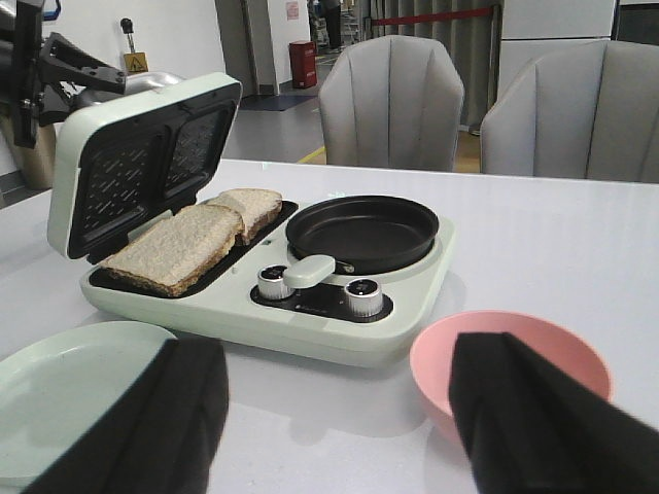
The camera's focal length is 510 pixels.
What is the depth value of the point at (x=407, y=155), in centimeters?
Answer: About 183.3 centimetres.
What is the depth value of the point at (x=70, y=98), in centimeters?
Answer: About 52.0 centimetres.
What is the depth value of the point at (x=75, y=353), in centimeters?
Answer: About 49.6 centimetres.
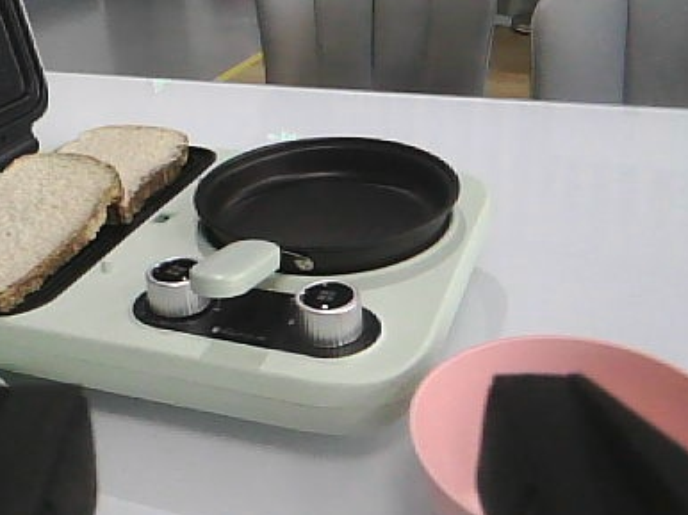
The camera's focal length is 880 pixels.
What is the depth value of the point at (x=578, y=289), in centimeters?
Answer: About 58.0 centimetres.
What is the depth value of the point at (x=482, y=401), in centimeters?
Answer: About 41.6 centimetres.
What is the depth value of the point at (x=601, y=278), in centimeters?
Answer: About 59.0 centimetres.
